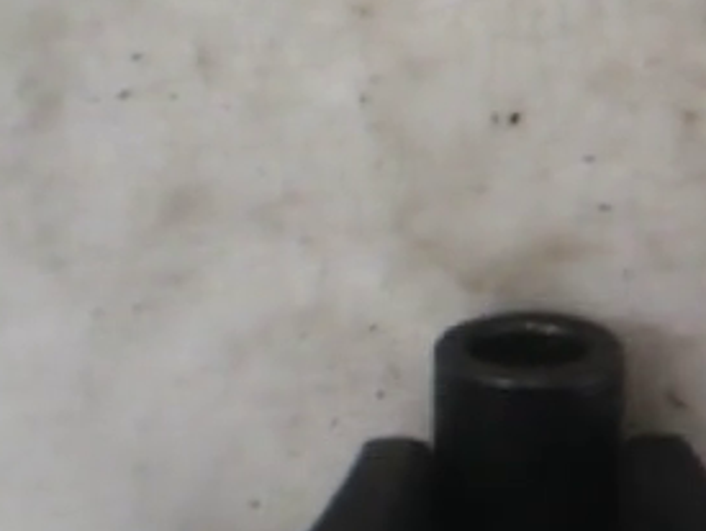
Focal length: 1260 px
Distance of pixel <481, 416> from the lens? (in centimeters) 10.8
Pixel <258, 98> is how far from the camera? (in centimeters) 12.4
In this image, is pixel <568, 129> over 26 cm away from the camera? no
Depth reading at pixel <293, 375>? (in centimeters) 13.3
